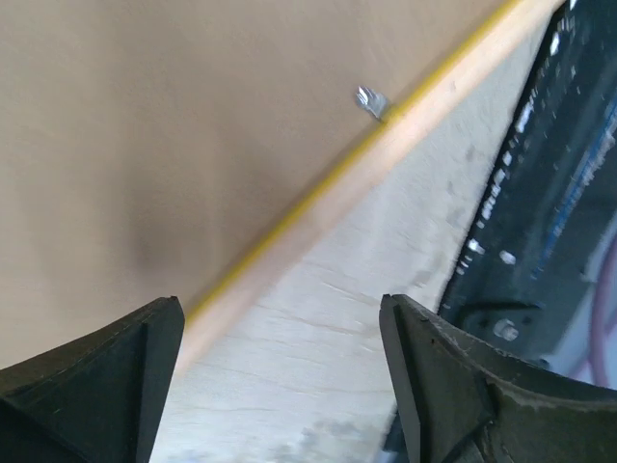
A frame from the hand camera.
Query: How far is the spot at pixel column 511, row 28 beyond the spot at pixel column 66, row 143 as seen from the camera?
[A] 12 cm
[B] 20 cm
[C] 8 cm
[D] 5 cm
Result: [D]
